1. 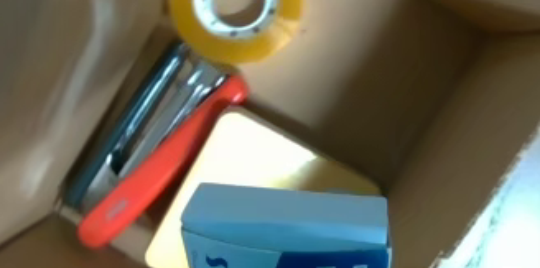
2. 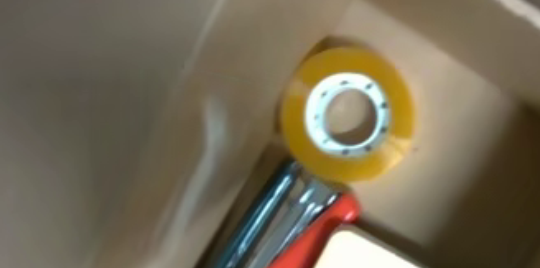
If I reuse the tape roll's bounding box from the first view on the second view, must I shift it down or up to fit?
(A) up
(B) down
(B) down

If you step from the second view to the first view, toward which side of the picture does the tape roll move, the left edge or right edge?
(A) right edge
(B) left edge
(B) left edge

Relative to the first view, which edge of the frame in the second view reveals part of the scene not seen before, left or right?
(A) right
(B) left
(B) left

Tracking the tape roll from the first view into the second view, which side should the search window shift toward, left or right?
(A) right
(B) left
(A) right

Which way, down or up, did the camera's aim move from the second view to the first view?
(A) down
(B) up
(A) down

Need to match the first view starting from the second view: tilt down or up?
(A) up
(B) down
(B) down

